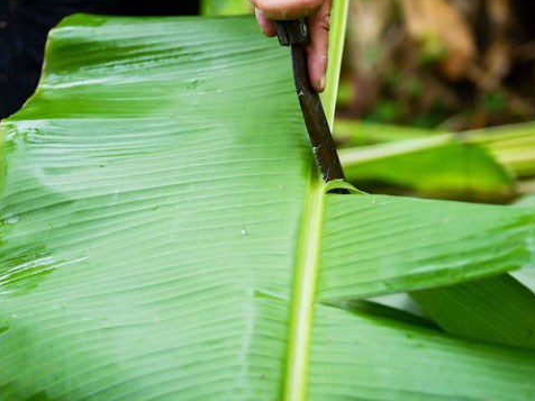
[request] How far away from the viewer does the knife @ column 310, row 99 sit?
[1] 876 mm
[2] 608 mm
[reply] 1
